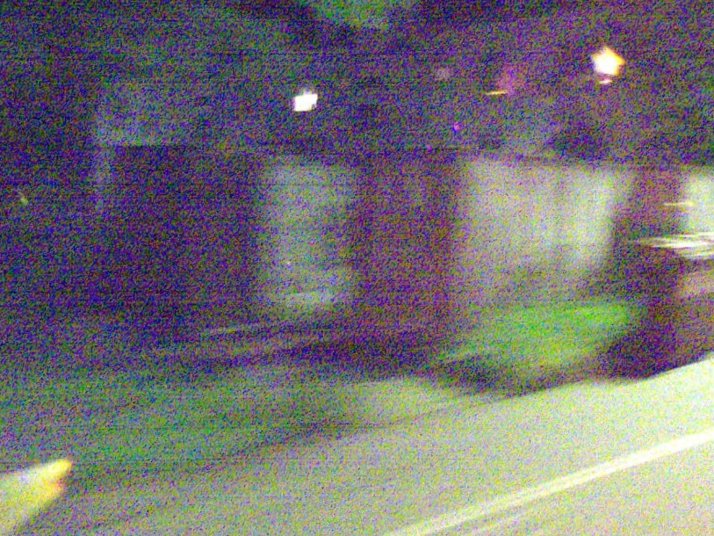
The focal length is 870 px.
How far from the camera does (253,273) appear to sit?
30.9 feet

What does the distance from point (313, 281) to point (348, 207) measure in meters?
0.89

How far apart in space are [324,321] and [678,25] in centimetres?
1556

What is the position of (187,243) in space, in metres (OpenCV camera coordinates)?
(-1.80, -0.25, 9.22)

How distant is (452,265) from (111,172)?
4.30 m

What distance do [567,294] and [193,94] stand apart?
30618mm

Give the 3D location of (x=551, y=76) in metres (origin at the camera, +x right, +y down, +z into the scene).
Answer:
(5.83, -5.49, 25.86)

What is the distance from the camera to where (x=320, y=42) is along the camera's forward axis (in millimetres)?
31923

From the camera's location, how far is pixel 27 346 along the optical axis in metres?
7.75

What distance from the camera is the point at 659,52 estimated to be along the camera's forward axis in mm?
20936

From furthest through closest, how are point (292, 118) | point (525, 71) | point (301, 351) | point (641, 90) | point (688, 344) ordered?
point (292, 118) > point (525, 71) > point (641, 90) > point (301, 351) > point (688, 344)

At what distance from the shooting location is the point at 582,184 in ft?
30.4

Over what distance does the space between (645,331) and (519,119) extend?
1940cm

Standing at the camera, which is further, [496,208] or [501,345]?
[496,208]

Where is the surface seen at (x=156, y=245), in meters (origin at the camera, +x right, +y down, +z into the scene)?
(-2.21, -0.24, 9.58)

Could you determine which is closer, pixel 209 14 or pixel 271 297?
pixel 209 14

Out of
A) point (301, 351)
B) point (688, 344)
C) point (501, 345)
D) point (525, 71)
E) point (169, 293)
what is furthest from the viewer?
point (525, 71)

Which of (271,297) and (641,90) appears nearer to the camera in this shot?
(271,297)

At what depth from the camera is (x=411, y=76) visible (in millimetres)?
29025

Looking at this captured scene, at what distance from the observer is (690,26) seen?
25158mm

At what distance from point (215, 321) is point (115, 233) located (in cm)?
209

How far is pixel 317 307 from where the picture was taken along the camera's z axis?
10.1 metres

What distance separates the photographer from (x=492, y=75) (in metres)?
27.4
